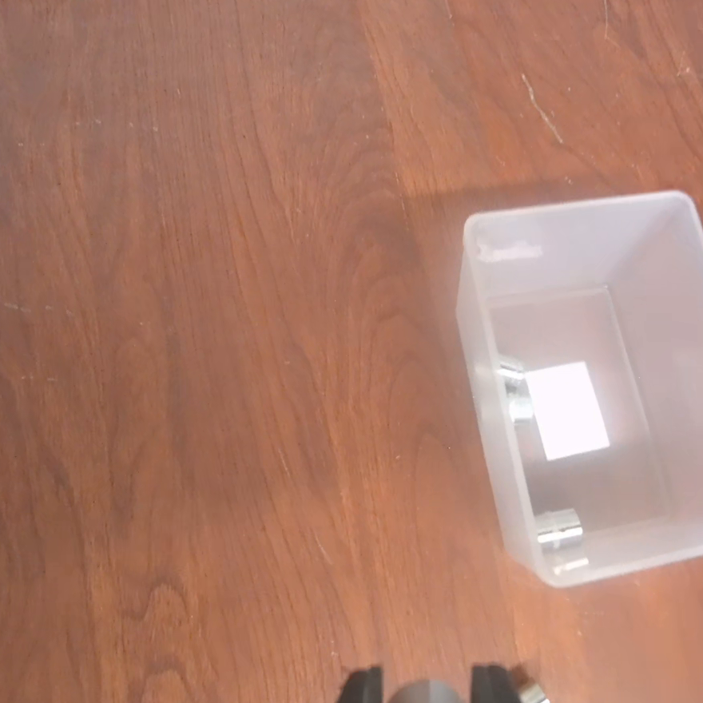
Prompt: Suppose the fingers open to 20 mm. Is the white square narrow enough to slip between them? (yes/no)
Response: No

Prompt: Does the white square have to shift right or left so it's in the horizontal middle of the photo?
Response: Left

